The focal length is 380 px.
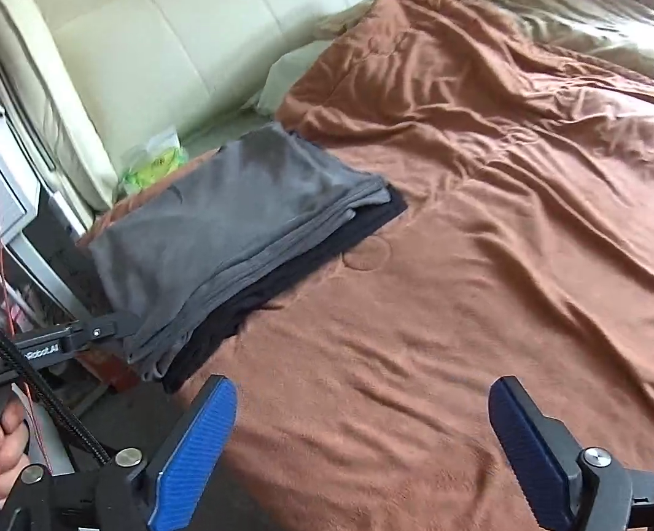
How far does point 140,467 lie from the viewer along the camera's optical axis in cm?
7.2

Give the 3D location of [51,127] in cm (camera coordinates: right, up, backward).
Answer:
(-70.2, 34.9, -74.2)

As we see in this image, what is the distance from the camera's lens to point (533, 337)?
0.32m

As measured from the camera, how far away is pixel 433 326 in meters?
0.36

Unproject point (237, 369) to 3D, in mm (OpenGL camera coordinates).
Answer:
(-91, -103, -371)

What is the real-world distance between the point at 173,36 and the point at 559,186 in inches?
35.08

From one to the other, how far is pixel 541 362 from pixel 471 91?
0.53m

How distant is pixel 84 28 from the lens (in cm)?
62.4

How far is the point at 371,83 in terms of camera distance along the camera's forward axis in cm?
65.1

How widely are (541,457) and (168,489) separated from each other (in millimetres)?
86

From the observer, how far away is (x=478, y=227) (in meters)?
0.45

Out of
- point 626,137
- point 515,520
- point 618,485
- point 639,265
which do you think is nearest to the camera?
point 618,485

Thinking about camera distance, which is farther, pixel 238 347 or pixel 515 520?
pixel 238 347

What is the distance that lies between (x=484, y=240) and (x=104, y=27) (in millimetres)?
910

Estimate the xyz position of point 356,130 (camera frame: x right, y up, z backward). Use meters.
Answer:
(0.048, 0.237, -0.647)

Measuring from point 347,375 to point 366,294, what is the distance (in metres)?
0.10

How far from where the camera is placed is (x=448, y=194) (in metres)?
0.51

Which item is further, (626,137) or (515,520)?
(626,137)

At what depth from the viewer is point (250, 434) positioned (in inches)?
12.14

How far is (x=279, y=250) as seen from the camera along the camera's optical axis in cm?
45.8

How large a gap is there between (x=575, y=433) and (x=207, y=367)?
35.2 centimetres

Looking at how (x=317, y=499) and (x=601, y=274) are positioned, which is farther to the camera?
(x=601, y=274)

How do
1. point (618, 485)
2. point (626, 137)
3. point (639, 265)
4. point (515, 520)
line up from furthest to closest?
point (626, 137), point (639, 265), point (515, 520), point (618, 485)
